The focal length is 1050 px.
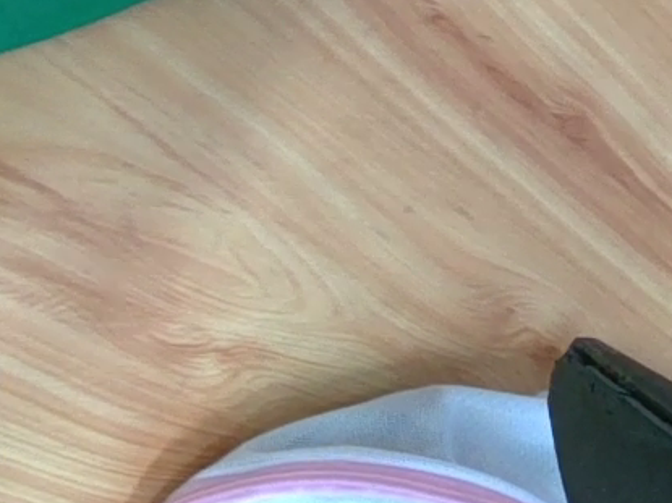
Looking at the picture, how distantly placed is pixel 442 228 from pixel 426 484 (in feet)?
0.23

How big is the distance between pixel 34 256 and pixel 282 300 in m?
0.07

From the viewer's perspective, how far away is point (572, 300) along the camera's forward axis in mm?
316

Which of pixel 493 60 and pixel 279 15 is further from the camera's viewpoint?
pixel 493 60

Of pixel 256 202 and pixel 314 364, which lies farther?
pixel 314 364

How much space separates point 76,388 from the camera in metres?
0.26

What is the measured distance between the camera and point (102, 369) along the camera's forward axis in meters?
0.27

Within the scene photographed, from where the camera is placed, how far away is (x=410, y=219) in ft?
0.93

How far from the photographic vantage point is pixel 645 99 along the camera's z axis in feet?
0.97

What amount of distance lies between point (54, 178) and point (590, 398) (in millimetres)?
149

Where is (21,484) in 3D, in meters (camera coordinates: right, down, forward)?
(-0.082, 0.061, 0.269)

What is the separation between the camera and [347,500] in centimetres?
26.4

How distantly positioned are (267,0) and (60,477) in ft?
0.44

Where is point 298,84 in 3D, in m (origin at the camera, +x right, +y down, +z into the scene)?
(-0.009, -0.041, 0.254)

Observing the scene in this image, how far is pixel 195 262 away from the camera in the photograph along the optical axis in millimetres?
263

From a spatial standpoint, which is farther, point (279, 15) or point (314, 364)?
point (314, 364)

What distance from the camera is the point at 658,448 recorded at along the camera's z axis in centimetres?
11.0

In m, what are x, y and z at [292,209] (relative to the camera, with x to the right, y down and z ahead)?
(-0.012, -0.011, 0.267)

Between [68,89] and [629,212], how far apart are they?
0.17m

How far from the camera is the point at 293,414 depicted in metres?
0.29

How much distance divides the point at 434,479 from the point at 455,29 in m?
0.11
